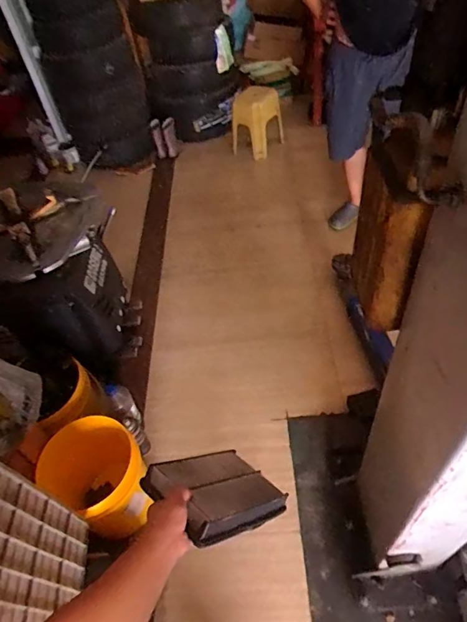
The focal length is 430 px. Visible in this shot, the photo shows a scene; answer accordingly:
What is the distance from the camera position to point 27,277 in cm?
136.5

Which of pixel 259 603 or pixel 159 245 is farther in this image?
pixel 159 245

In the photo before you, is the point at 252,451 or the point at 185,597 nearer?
the point at 185,597

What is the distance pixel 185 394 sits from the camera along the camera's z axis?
74.42 inches

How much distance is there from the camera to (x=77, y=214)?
5.265ft

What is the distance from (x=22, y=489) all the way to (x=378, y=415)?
0.827 metres

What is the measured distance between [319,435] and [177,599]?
2.378 ft

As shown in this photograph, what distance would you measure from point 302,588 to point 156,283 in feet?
5.310

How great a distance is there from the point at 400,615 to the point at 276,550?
39.0cm

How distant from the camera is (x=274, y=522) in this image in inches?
56.87

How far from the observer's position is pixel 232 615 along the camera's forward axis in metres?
1.307

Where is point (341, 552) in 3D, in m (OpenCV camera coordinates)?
(0.342, 0.764, 1.356)

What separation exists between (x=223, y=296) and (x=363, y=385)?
90.8 cm

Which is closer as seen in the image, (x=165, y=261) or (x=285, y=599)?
(x=285, y=599)

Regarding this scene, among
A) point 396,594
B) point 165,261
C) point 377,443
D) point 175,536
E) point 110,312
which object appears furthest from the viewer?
point 165,261

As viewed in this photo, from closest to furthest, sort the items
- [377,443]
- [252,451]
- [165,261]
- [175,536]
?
[175,536]
[377,443]
[252,451]
[165,261]

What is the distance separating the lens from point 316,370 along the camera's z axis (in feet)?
6.310

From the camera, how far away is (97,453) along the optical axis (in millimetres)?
1438

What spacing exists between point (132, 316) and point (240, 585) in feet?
3.876

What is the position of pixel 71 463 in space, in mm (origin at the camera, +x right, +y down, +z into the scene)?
(-519, 489, 1370)

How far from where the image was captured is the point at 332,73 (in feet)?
6.909

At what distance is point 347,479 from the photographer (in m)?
1.499

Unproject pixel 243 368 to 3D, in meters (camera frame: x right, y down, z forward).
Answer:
(0.048, 0.268, 1.989)
